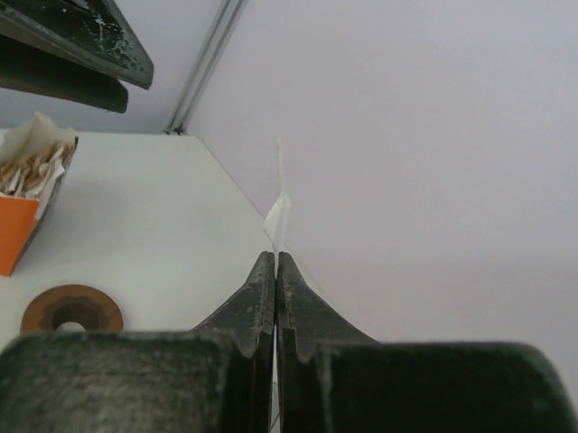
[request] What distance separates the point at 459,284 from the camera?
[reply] Close to 57.7 cm.
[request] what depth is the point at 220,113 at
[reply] 82.1 cm.
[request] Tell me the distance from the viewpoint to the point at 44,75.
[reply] 19.1 cm.
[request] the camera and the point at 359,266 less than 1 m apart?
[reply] Yes.
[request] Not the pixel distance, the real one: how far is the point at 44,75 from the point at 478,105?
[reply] Roughly 51.4 cm in a straight line.
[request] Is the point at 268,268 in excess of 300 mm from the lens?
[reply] No.
